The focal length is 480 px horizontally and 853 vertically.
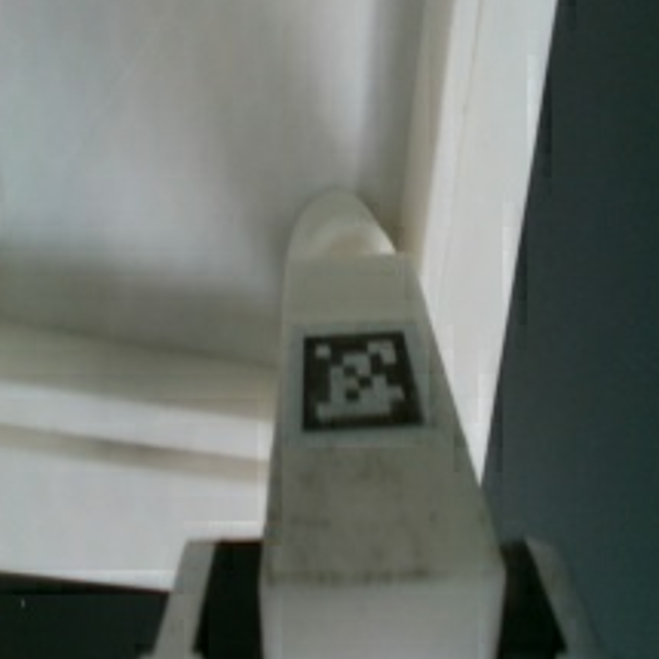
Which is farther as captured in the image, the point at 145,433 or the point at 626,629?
the point at 626,629

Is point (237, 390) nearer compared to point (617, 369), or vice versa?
point (237, 390)

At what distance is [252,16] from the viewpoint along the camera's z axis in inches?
5.56

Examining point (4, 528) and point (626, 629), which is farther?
point (626, 629)

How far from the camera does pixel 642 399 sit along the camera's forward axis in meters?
0.178

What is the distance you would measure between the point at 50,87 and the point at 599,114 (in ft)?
0.555

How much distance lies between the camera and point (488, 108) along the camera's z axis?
126 mm

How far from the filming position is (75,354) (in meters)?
0.141

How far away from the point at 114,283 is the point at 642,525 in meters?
0.197

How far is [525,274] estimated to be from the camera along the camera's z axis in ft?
0.542

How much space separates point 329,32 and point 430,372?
0.275 ft

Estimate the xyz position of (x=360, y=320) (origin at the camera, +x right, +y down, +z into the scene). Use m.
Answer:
(0.006, -0.001, 0.101)

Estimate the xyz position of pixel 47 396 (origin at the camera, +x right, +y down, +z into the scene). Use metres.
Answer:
(-0.073, 0.010, 0.126)

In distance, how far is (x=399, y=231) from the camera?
15.5 cm

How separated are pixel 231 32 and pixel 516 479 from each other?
0.430 feet

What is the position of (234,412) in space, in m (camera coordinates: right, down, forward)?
(-0.026, 0.013, 0.135)

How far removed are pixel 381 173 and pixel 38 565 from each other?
0.117 meters

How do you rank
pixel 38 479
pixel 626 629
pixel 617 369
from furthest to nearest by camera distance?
1. pixel 626 629
2. pixel 617 369
3. pixel 38 479

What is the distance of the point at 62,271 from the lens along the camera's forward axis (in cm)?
14.6

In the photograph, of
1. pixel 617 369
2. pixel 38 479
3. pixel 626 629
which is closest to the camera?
pixel 38 479

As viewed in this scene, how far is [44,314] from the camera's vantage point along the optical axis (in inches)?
5.79

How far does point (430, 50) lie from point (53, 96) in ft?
0.351

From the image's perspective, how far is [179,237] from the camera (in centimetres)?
14.9
